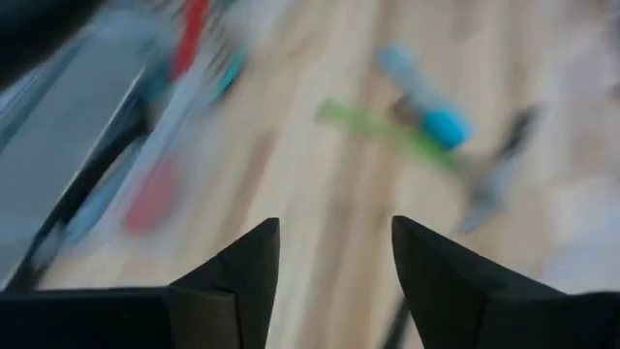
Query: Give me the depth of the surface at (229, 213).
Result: 41.0 cm
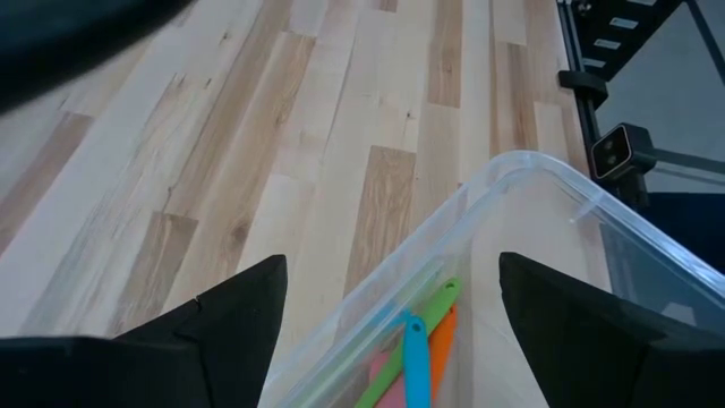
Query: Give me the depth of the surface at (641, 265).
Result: 18.3 cm
